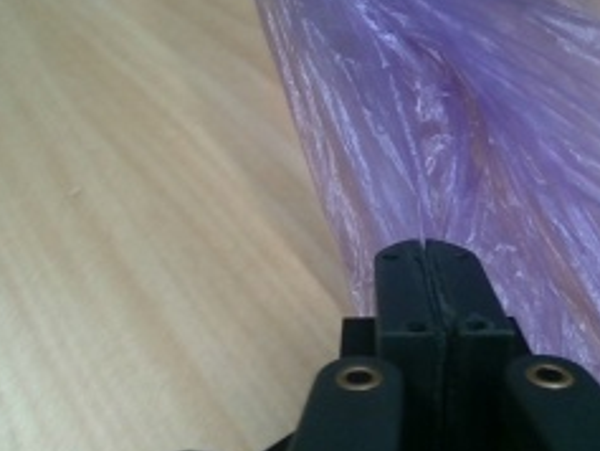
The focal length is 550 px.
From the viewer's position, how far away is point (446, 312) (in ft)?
0.258

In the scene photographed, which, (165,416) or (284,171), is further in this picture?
(284,171)

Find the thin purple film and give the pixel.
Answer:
(598, 130)

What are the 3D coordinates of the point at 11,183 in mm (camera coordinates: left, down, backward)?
(71, -10, -147)

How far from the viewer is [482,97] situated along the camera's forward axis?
0.144 meters

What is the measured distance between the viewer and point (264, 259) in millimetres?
132

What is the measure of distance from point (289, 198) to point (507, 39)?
0.279 feet

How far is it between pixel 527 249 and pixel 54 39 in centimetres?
14.6

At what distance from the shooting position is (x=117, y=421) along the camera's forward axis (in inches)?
4.52

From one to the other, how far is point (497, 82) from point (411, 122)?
3.2 cm

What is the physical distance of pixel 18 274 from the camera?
133 millimetres

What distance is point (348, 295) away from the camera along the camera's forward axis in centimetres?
12.0

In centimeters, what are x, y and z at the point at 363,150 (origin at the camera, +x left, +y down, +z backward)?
(-1.6, -1.8, -13.4)

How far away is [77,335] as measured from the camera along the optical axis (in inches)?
4.92

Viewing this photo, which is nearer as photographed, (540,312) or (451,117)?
(540,312)

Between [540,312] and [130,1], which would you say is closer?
[540,312]

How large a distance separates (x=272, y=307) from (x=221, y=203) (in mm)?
31

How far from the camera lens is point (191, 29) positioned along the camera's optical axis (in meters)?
0.173
